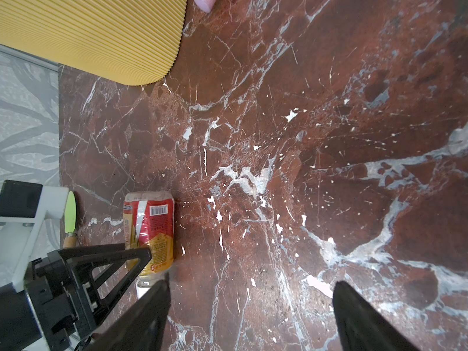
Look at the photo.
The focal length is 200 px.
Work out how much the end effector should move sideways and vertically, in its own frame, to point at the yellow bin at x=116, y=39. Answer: Move 15.8 cm to the left and 12.0 cm up.
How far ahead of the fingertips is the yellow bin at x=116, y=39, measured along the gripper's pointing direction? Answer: 22.6 cm from the fingertips.
